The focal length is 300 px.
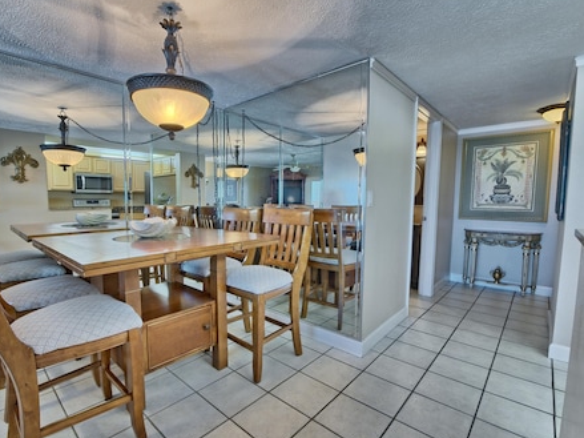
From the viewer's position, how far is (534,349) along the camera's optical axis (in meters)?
2.56

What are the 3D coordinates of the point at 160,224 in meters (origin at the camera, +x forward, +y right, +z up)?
(1.67, -0.80, -0.03)

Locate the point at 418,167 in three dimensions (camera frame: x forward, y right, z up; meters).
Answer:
(4.60, 1.71, 0.73)

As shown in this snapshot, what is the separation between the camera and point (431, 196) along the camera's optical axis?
12.0ft

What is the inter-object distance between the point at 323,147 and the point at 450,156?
1595 mm

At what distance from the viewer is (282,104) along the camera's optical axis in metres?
3.02

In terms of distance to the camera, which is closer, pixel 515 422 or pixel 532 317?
pixel 515 422

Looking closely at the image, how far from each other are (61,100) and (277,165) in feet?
7.51

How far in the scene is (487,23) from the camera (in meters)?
1.83

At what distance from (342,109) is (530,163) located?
257 centimetres

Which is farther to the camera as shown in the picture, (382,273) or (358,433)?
(382,273)

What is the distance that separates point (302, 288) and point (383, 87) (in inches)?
68.9

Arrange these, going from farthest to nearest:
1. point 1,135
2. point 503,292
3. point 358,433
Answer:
point 503,292
point 1,135
point 358,433

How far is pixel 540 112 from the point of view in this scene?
346 centimetres

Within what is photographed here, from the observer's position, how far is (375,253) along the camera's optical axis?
2.45 meters

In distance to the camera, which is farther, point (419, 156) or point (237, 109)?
point (419, 156)

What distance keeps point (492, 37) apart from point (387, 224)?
132 centimetres

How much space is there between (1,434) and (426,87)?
3616mm

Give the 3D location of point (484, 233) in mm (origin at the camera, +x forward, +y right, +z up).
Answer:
(4238, 2376, -196)

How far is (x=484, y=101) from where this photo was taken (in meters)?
3.19

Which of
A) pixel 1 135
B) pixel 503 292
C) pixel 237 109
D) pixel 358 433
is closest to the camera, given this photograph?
pixel 358 433

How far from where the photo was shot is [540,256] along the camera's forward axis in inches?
160

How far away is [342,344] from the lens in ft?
7.58
